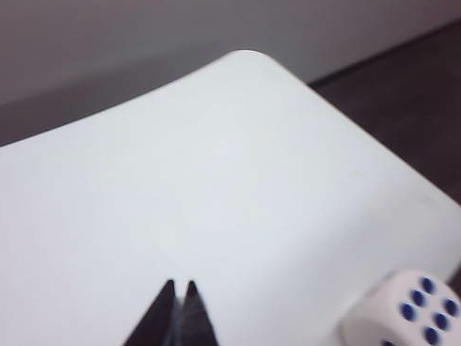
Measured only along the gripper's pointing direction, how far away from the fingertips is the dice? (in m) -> 0.181
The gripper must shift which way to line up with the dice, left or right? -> right
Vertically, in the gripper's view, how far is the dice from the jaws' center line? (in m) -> down 0.238
